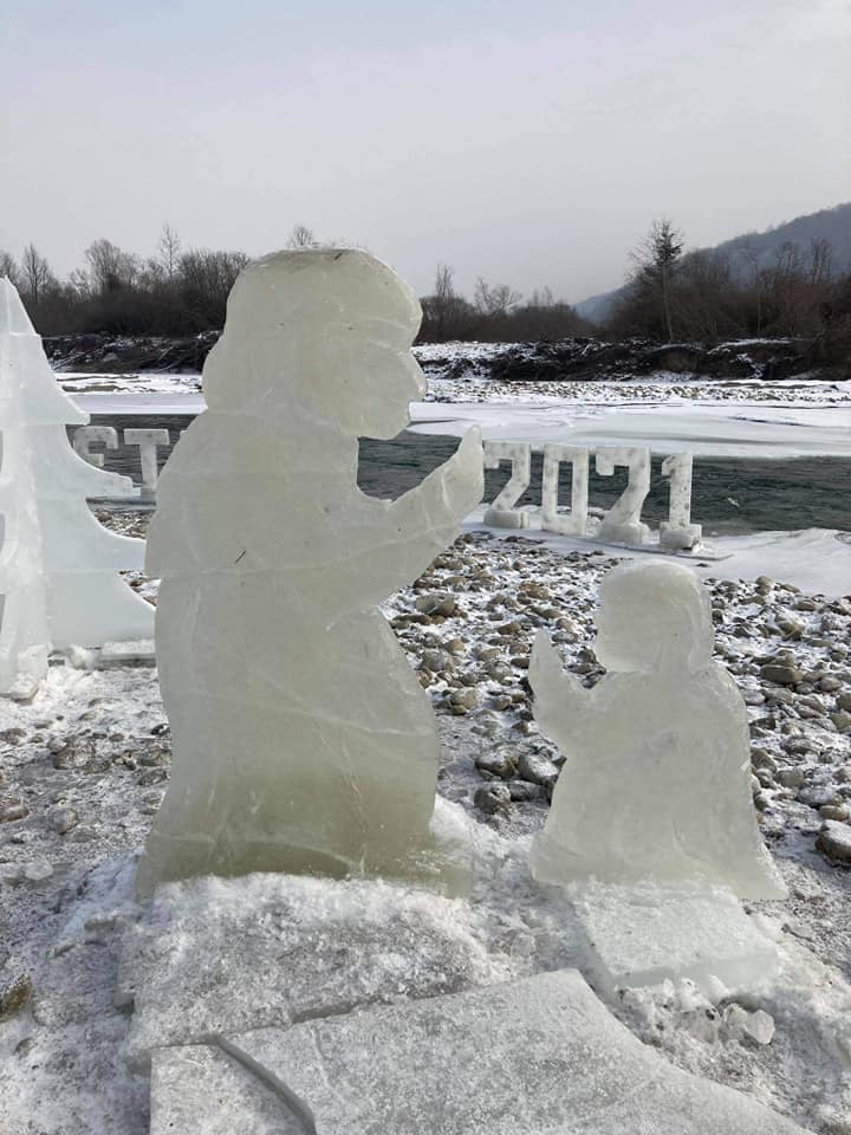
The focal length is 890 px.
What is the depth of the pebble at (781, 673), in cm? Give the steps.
Endpoints: (759, 671), (802, 677)
Physical span ≈ 20.6 cm
Span in the image = √((802 - 759)² + (677 - 671)²) = 43 px
Distance = focal length · physical span / span in the image = 890 · 20.6 / 43 = 426.4 cm
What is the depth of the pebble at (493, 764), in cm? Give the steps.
Endpoints: (474, 764), (516, 764)
Physical span ≈ 16.2 cm
Span in the image = 516 - 474 = 42 px
Distance = focal length · physical span / span in the image = 890 · 16.2 / 42 = 343.3 cm
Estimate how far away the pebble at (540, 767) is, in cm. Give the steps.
Endpoints: (517, 761), (558, 775)
Physical span ≈ 16.4 cm
Span in the image = √((558 - 517)² + (775 - 761)²) = 43 px
Distance = focal length · physical span / span in the image = 890 · 16.4 / 43 = 339.4 cm
